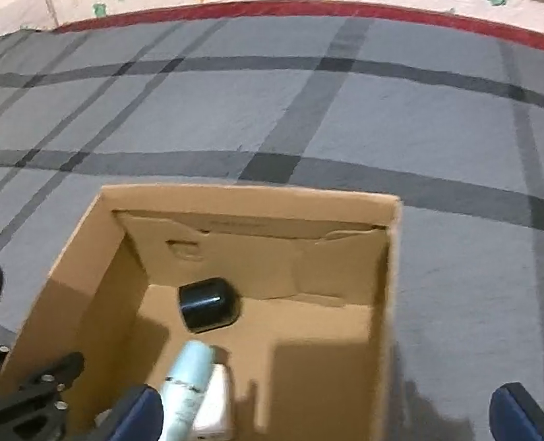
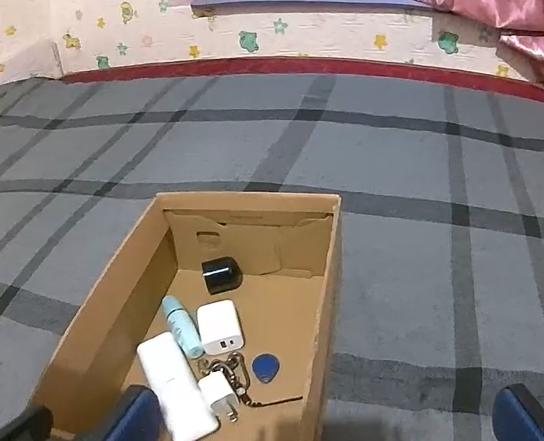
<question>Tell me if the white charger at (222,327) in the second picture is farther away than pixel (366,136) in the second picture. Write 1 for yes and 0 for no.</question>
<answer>0</answer>
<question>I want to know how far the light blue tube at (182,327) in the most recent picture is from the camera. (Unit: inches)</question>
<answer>I'd say 16.2 inches.</answer>
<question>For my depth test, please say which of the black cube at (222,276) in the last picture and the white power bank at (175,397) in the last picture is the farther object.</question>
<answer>I think the black cube.</answer>
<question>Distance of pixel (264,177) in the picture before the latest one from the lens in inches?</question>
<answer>The depth is 17.7 inches.</answer>
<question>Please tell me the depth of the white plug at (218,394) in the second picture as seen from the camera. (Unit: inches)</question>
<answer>The depth is 13.3 inches.</answer>
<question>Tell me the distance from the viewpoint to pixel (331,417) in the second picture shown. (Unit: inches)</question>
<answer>The depth is 13.2 inches.</answer>
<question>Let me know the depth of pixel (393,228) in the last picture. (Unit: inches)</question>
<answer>Pixel (393,228) in the last picture sits about 21.3 inches away.</answer>
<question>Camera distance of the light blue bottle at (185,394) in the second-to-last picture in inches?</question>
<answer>It's about 9.1 inches away.</answer>
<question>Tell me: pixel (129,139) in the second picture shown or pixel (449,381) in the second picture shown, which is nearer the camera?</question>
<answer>Pixel (449,381) in the second picture shown is closer.</answer>
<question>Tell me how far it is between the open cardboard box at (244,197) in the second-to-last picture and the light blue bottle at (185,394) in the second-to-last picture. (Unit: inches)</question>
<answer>About 5.1 inches apart.</answer>
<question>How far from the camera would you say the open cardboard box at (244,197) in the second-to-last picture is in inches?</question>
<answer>The camera is 10.1 inches from the open cardboard box at (244,197) in the second-to-last picture.</answer>
